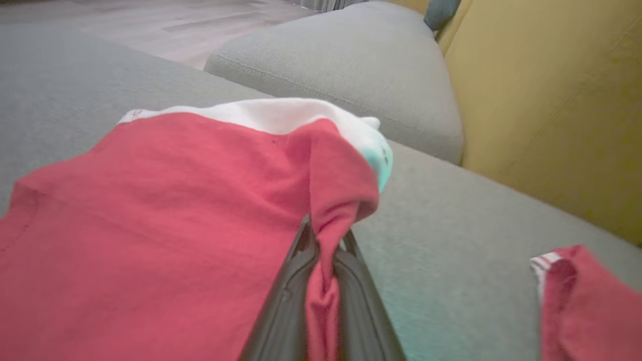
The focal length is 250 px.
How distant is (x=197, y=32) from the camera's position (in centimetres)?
153.3

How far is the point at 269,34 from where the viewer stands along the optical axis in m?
0.54

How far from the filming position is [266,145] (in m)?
0.11

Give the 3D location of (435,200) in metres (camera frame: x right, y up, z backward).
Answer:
(0.098, 0.000, -0.213)

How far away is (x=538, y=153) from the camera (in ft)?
1.19

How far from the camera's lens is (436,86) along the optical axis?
1.871 feet

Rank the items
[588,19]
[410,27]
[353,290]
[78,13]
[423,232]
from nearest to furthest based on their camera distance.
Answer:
[353,290] → [423,232] → [588,19] → [410,27] → [78,13]

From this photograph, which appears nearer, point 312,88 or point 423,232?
point 423,232

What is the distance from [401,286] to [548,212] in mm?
230

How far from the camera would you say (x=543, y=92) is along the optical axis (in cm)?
34.3

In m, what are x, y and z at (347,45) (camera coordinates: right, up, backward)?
(0.060, 0.358, -0.567)

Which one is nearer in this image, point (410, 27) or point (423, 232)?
point (423, 232)

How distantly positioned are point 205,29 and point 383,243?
6.654 ft

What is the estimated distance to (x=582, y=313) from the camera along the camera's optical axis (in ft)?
0.43

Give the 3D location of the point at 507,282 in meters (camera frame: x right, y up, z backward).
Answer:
(0.127, -0.056, -0.165)

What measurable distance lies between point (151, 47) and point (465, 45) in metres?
1.44

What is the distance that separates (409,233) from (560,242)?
6.46 inches

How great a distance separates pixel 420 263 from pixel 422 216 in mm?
46

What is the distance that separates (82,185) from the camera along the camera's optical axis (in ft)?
0.33

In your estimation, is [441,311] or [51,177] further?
[441,311]

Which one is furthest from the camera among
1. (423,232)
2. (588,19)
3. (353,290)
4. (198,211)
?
(588,19)

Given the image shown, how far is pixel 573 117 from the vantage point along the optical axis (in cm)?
31.8

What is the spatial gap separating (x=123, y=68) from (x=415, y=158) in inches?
13.49
